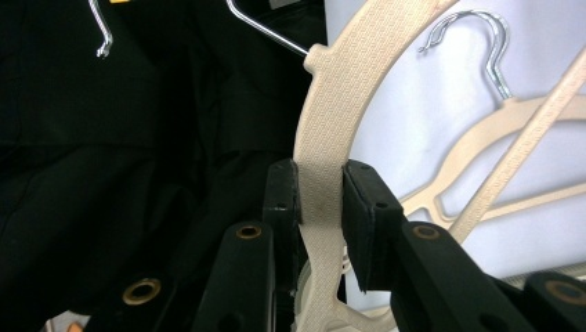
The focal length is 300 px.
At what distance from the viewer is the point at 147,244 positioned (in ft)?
0.981

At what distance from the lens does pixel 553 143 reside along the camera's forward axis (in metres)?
0.209

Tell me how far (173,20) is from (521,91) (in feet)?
1.208

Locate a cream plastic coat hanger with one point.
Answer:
(336, 109)

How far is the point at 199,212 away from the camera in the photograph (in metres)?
0.315

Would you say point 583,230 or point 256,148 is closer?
point 583,230

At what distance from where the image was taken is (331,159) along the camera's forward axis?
3.48 inches

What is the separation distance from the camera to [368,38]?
7.6 centimetres

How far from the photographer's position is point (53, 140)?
0.250m

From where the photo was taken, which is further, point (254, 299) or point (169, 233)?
point (169, 233)

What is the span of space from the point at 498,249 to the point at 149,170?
30.2 cm

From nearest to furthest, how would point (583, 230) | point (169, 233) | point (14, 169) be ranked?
1. point (583, 230)
2. point (14, 169)
3. point (169, 233)

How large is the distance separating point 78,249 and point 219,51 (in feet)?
0.791

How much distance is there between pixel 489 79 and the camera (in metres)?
0.226

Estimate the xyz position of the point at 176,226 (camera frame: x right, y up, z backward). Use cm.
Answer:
(-12.2, -6.4, -31.5)

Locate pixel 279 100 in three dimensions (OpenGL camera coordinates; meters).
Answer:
(-0.013, 0.068, -0.311)

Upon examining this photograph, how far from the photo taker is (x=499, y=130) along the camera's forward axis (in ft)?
0.705

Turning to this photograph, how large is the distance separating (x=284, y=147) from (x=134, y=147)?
0.462ft
